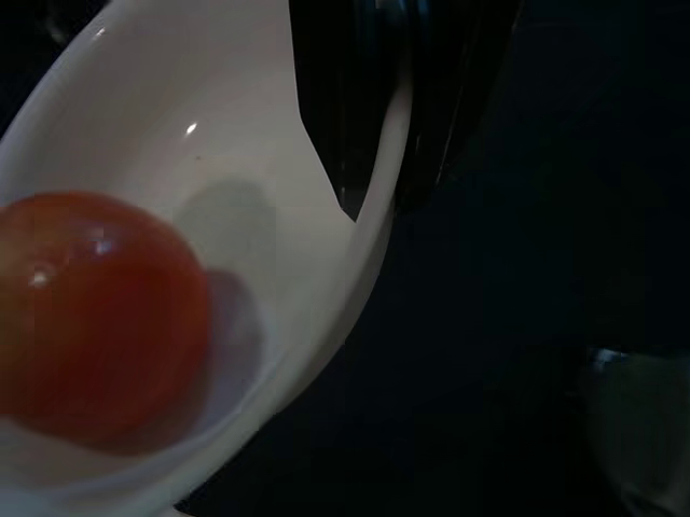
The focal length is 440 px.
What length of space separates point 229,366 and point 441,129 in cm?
8.1

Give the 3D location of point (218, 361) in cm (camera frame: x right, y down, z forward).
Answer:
(-3.3, 2.8, 11.3)

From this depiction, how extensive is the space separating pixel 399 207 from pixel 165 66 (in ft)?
0.382

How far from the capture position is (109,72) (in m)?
0.147

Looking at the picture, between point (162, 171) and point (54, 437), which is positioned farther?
point (162, 171)

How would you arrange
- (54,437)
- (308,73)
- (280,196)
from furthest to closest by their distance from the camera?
(280,196)
(54,437)
(308,73)

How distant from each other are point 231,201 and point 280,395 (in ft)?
0.294

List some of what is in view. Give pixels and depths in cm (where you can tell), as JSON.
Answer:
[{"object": "tomato", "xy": [91, 318]}, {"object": "white bowl", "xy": [217, 183], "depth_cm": 14.3}]

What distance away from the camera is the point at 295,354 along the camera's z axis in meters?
0.061

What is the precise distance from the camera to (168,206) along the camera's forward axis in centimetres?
14.5

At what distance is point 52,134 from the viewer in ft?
0.462

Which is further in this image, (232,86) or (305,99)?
(232,86)

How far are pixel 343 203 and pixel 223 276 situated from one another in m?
0.063

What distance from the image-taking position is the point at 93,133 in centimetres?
14.8

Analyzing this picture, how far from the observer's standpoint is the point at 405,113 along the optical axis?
0.204ft

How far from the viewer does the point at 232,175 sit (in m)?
0.142

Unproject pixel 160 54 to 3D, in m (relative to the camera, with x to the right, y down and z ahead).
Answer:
(-0.062, -0.067, 0.147)

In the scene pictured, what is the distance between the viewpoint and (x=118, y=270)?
4.21 inches
